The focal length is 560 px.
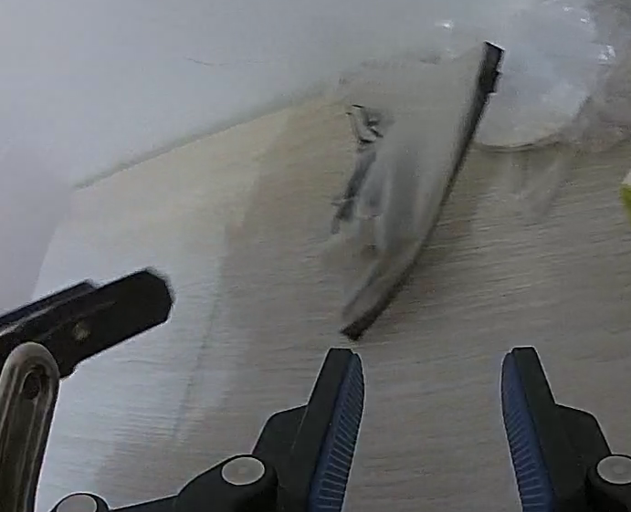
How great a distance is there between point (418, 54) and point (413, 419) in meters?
0.233

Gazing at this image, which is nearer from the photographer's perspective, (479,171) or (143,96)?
(479,171)

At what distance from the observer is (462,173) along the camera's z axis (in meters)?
0.298

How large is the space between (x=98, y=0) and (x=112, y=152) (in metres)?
0.180

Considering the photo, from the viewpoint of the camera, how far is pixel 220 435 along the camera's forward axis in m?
0.314

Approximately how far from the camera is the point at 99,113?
46.5 cm

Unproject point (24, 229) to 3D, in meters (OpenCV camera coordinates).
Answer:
(-0.398, -0.028, 0.696)

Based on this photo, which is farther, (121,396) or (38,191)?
(38,191)

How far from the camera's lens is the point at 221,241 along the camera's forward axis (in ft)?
1.267

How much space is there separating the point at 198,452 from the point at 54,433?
0.173 m

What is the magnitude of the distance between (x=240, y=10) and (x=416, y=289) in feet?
0.705

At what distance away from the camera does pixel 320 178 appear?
359mm

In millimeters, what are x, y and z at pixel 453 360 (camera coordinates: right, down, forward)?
(63, 49, 255)

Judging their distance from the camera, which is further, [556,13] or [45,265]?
[45,265]

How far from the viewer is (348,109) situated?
0.364 meters

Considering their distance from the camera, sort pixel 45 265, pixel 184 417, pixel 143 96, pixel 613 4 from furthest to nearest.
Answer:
pixel 45 265 > pixel 143 96 > pixel 184 417 > pixel 613 4

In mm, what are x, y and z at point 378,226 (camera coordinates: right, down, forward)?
(33, -15, 298)

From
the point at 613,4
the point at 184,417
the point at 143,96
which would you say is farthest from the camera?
the point at 143,96

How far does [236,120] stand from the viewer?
0.441 meters

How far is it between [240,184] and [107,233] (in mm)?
158

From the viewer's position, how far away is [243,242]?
14.67 inches

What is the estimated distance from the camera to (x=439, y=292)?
27.5cm

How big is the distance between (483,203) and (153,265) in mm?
253
